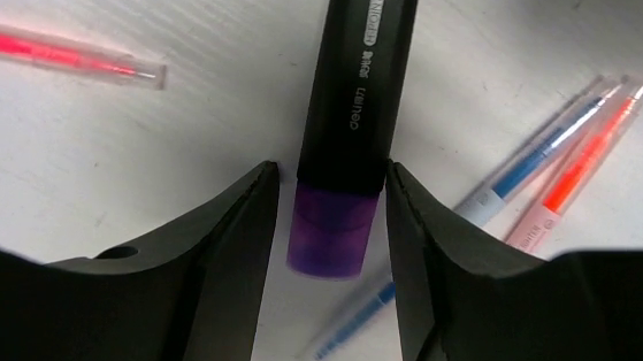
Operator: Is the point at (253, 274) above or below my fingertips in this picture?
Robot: below
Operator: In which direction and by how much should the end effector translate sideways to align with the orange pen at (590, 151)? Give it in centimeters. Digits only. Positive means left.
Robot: -9
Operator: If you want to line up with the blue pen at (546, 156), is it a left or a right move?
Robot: right
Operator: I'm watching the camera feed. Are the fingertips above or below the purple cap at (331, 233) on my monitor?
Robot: above
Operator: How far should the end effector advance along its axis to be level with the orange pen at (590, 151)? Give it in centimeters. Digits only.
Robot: 1
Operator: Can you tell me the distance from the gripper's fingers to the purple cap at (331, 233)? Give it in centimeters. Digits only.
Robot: 2
